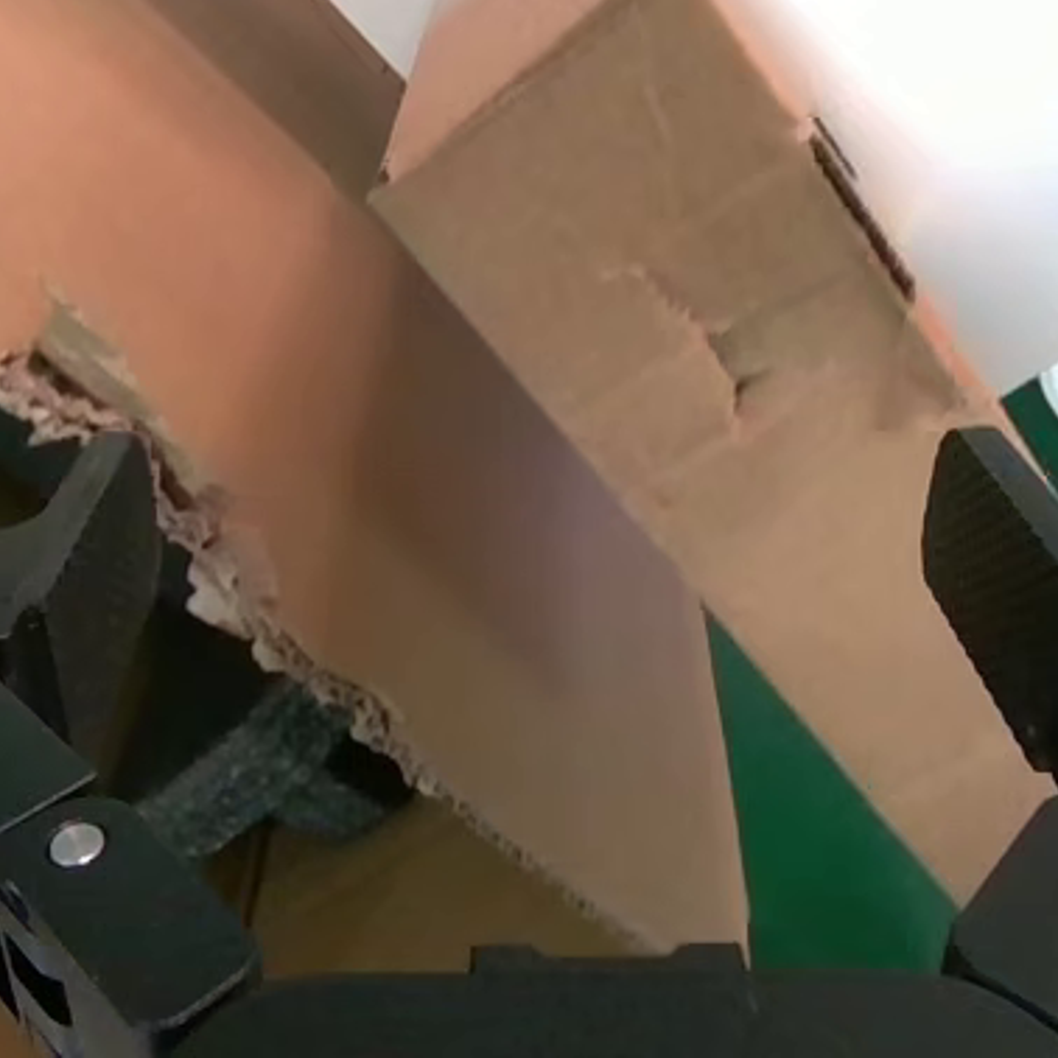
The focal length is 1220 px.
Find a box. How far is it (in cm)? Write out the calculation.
Position in the image: (619, 202)
Opposite edges: (606, 475), (901, 263)
Size in pixels = sqrt((901 - 606)^2 + (475 - 263)^2) = 363 px
Actual size: about 5.2 cm
Depth = focal length * actual size / size in pixels = 1220 * 5.2 / 363 = 17.5 cm
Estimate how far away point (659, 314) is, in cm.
17.4
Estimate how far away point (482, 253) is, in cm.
17.1
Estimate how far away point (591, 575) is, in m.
0.417
